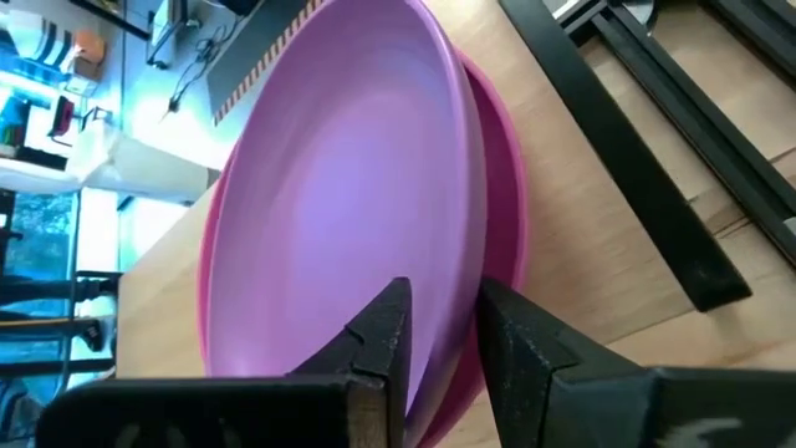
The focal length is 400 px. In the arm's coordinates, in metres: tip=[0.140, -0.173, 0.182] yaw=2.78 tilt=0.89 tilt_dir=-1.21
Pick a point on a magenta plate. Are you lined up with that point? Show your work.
Magenta plate: pixel (499, 224)
Where the gripper would land if lowered vertically: (487, 299)
Gap right in the image ≈ 0.008 m
Gap up in the image ≈ 0.022 m
Image right, in the arm's axes = (cos(yaw), sin(yaw)) = (cos(2.78), sin(2.78)) = (-0.935, 0.354)
Image up, in the arm's axes = (-sin(yaw), cos(yaw)) = (-0.354, -0.935)
Move = gap right · image right + gap up · image up = 0.008 · (-0.935, 0.354) + 0.022 · (-0.354, -0.935) = (-0.015, -0.018) m
Target = tip + move = (0.140, -0.173) + (-0.015, -0.018) = (0.125, -0.191) m
Distance to move = √((-0.015)² + (-0.018)²) = 0.023 m
Lined up (within 0.02 m)? 0.023 ≥ 0.02, so no
